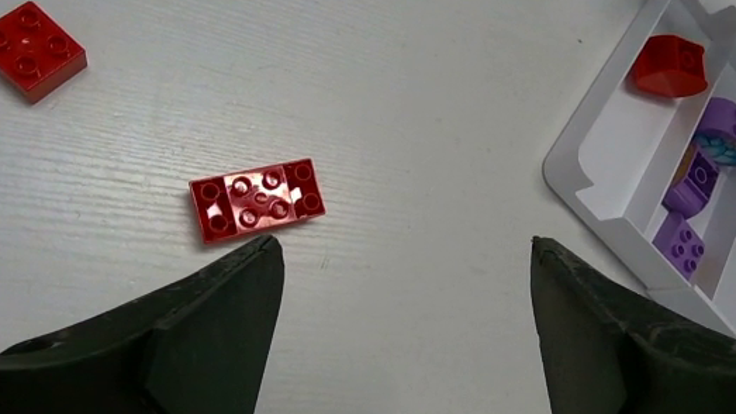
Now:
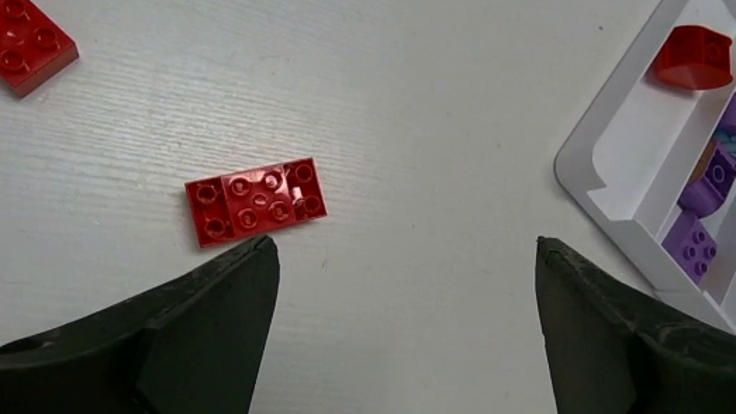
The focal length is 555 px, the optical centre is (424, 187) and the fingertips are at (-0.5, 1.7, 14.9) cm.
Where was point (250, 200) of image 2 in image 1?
[251, 199]
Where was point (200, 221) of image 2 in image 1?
[204, 219]
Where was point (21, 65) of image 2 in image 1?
[34, 71]
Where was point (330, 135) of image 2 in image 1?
[326, 140]
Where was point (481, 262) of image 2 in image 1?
[475, 262]
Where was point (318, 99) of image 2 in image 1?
[314, 106]
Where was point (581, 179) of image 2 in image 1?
[569, 180]
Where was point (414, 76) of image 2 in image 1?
[405, 85]
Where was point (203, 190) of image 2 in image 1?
[206, 189]
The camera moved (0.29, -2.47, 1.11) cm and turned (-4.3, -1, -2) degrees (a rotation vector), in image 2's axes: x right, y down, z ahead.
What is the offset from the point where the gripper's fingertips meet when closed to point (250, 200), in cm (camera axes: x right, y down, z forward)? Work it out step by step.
Match in image 1: (251, 199)
Lens distortion: small
Without the rotation = (251, 199) rotated by (4.3, 1, 2) degrees = (262, 152)
Disparity in y = 152 − 200 = -48 px
Pixels from centre = 152 − 187 = -35 px
Depth = (focal length × move down − pixels from centre × move ahead) ÷ disparity = (555 × (-2.47) − (-35) × 1.11) ÷ (-48) = (-1370.85 − (-38.85)) ÷ (-48) = -1332 ÷ (-48) = 27.8 cm
Right of the camera = (x − centre x) × depth ÷ focal length = (250 − 424) × 27.8 ÷ 555 = -8.7 cm
Down from the camera = (y − centre y) × depth ÷ focal length = (200 − 187) × 27.8 ÷ 555 = 0.7 cm
Offset = (right, down, depth) − fingertips = (-8.7, 0.7, 27.8) − (-0.5, 1.7, 14.9) = (-8.2, -1.0, 12.9) cm
Is that point where the fingertips would close? no
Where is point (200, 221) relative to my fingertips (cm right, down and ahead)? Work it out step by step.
Match in image 1: (204, 219)
Lens distortion: small
Without the rotation = (204, 219) rotated by (4.3, 1, 2) degrees = (215, 170)
Disparity in y = 170 − 221 = -51 px
Pixels from centre = 170 − 187 = -17 px
Depth = (focal length × move down − pixels from centre × move ahead) ÷ disparity = (555 × (-2.47) − (-17) × 1.11) ÷ (-51) = (-1370.85 − (-18.87)) ÷ (-51) = -1351.98 ÷ (-51) = 26.5 cm
Right of the camera = (x − centre x) × depth ÷ focal length = (200 − 424) × 26.5 ÷ 555 = -10.7 cm
Down from the camera = (y − centre y) × depth ÷ focal length = (221 − 187) × 26.5 ÷ 555 = 1.6 cm
Offset = (right, down, depth) − fingertips = (-10.7, 1.6, 26.5) − (-0.5, 1.7, 14.9) = (-10.2, -0.1, 11.6) cm
Is that point where the fingertips would close? no
